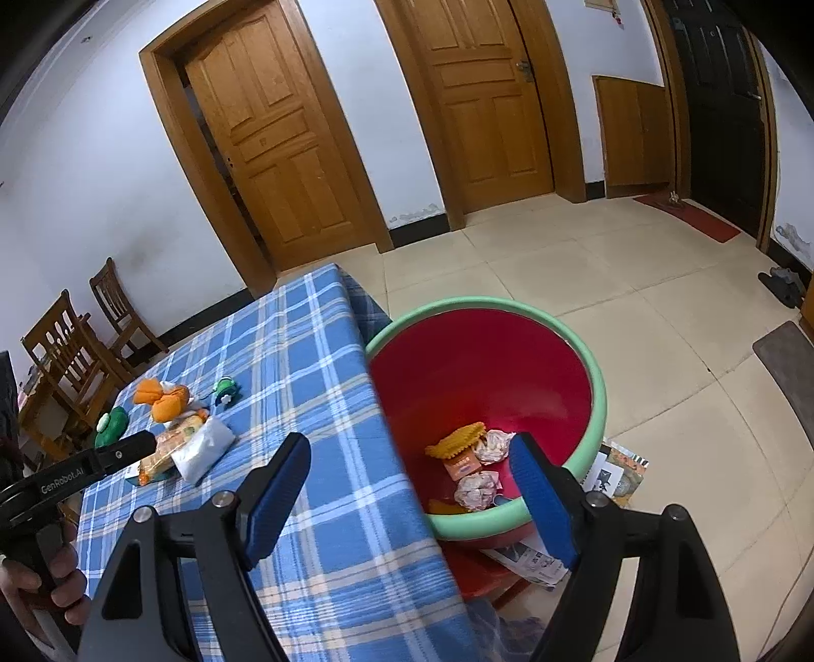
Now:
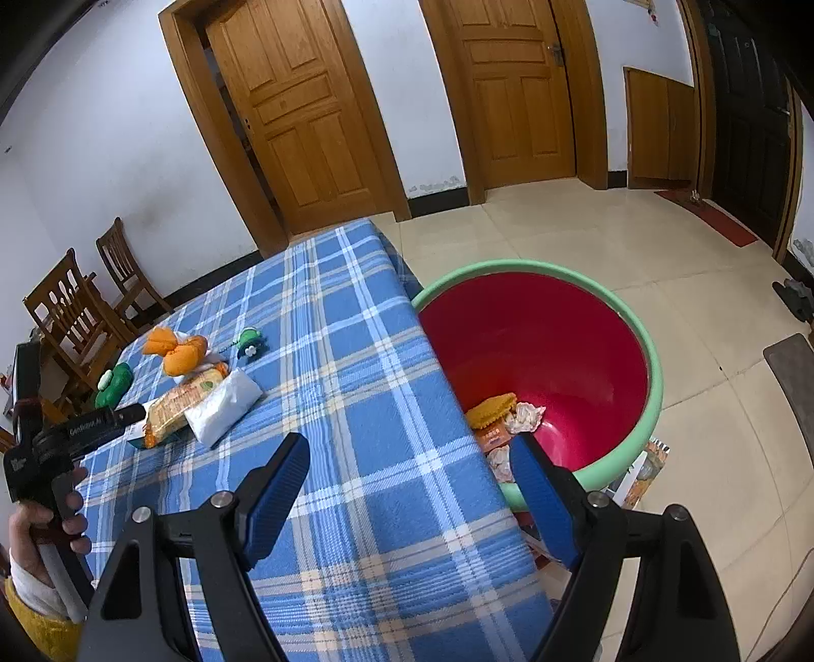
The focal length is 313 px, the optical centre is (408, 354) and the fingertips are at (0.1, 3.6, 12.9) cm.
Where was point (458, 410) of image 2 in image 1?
[392, 450]
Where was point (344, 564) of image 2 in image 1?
[296, 582]
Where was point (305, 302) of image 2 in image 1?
[273, 351]
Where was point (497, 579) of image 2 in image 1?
[418, 600]
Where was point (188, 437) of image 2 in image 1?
[176, 476]
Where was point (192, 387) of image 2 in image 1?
[177, 432]
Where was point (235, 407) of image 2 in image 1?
[213, 450]
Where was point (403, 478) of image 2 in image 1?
[343, 511]
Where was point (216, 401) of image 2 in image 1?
[197, 445]
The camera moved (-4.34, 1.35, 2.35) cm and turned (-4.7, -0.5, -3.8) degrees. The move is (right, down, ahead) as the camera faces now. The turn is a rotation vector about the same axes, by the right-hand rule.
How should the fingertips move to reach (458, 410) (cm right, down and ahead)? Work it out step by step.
Match in image 1: (392, 450)
Lens distortion: small
With the camera's turn undone = (392, 450) rotated by (4.7, 0.5, 3.8) degrees = (390, 421)
Parallax in x = 390 - 458 = -68 px
Pixels from centre = 390 - 408 = -18 px
Depth = (focal length * move right - pixels from centre * move ahead) / parallax = (313 * (-4.34) - (-18) * 2.35) / (-68) = (-1358.42 - (-42.3)) / (-68) = -1316.12 / (-68) = 19.4 cm
Right of the camera ≈ 3.2 cm
Down from the camera ≈ 3.6 cm
Offset = (right, down, depth) - fingertips = (3.2, 3.6, 19.4) - (0.1, 3.6, 12.9) = (3.1, 0.0, 6.5) cm
If I closed now, would that point be between the fingertips? no
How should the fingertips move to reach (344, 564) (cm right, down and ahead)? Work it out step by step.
Match in image 1: (296, 582)
Lens distortion: too large to triangulate
Estimated depth ≈ 13.7 cm
Right of the camera ≈ -3.4 cm
Down from the camera ≈ 11.2 cm
Offset = (right, down, depth) - fingertips = (-3.4, 11.2, 13.7) - (0.1, 3.6, 12.9) = (-3.5, 7.6, 0.8) cm
If I closed now, would that point be between the fingertips? no
